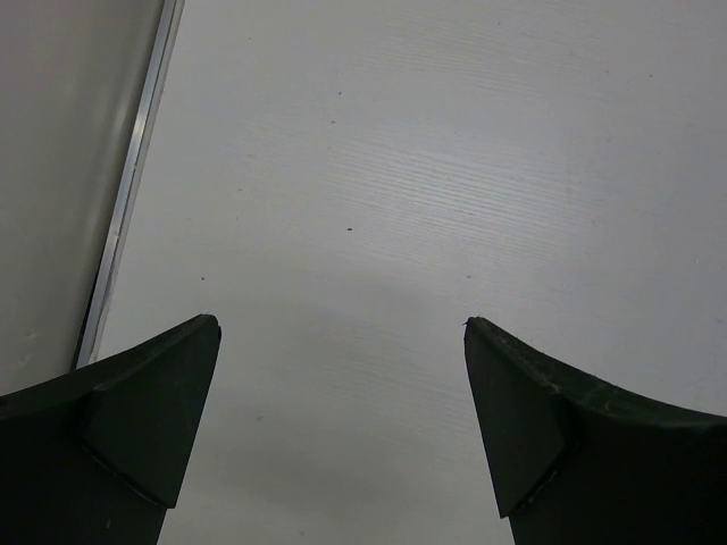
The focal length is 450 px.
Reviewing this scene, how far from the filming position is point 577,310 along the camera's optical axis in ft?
1.23

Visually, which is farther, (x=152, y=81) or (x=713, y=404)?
(x=152, y=81)

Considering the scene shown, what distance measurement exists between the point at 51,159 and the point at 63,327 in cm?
15.6

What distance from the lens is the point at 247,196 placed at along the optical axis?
39.2 centimetres

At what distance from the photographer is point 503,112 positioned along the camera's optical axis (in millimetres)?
384

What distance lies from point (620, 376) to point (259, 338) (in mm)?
309

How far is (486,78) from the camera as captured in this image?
0.39 m

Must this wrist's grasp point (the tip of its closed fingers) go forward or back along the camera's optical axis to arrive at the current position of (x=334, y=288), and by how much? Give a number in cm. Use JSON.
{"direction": "forward", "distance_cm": 23.7}

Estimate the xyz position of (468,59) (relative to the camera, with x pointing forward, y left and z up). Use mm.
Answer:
(387, -99, 190)

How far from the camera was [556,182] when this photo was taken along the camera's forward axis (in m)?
0.38

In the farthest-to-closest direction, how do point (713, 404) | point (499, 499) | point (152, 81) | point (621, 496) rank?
point (152, 81), point (713, 404), point (499, 499), point (621, 496)

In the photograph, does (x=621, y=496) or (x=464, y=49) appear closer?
(x=621, y=496)

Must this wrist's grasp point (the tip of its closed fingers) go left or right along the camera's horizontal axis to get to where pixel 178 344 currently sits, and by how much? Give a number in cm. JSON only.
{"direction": "left", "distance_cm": 4.2}

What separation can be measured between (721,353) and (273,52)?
46.4 cm

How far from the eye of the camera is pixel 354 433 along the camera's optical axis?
38.1 centimetres

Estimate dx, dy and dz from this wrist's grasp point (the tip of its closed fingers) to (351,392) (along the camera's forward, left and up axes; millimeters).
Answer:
(233, -2, -82)

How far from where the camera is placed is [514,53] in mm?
386

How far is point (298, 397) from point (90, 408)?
31.5 cm

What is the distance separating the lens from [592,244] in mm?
377

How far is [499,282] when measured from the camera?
1.246 ft

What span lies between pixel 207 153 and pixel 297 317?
16.6 centimetres

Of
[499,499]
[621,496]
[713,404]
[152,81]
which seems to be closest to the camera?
[621,496]

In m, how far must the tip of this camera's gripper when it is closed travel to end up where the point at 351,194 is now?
0.25

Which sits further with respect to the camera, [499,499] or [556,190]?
[556,190]

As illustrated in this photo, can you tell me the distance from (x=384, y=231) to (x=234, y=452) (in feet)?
0.76

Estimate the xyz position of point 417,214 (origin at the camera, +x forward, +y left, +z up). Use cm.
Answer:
(38.5, -5.4, 5.4)

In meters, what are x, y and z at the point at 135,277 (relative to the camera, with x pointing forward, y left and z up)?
(0.395, 0.195, -0.001)
